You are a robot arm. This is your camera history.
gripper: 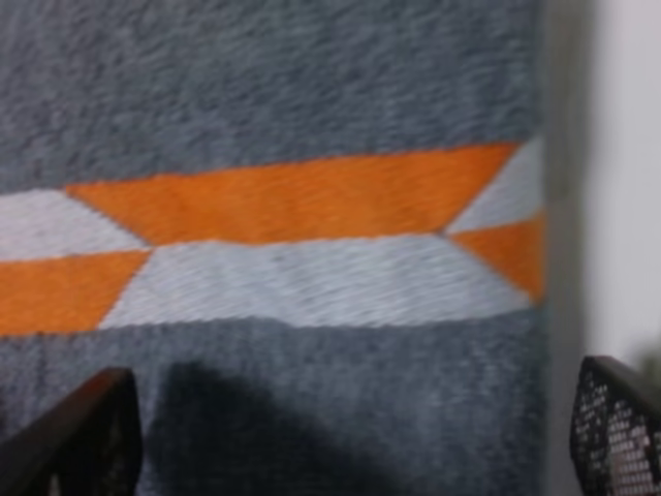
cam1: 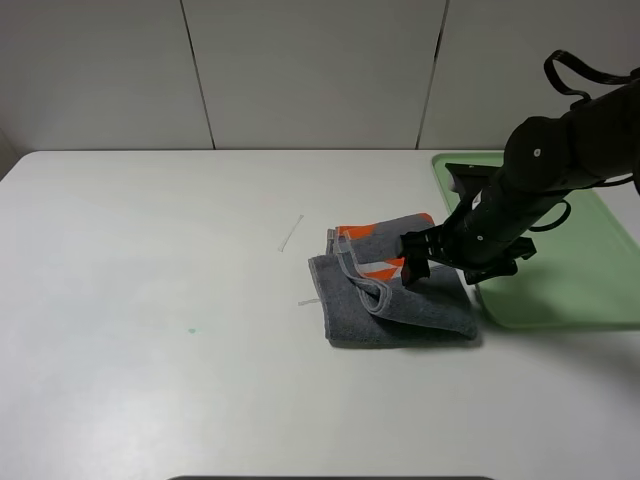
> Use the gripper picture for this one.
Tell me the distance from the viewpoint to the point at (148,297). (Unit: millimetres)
The camera sees the point at (148,297) at a depth of 134 millimeters.
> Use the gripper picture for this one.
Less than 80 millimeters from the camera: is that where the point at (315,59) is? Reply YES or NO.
NO
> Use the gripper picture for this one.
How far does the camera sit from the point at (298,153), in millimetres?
Judging by eye, the point at (298,153) is 131 millimeters from the camera.
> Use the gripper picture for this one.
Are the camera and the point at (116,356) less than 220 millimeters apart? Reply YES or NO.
YES
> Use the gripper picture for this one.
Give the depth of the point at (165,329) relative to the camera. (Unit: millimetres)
The estimated depth of the point at (165,329) from the camera is 133 millimeters.
